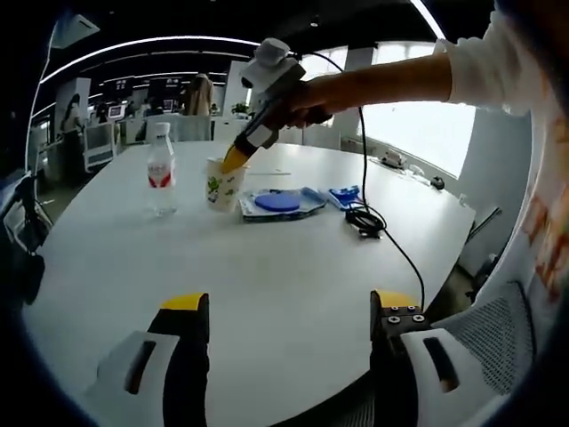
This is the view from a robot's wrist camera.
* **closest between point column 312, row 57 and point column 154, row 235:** point column 154, row 235
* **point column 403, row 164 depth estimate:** 148.1 centimetres
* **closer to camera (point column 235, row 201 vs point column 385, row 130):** point column 235, row 201
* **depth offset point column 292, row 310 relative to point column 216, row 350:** 6.5 centimetres
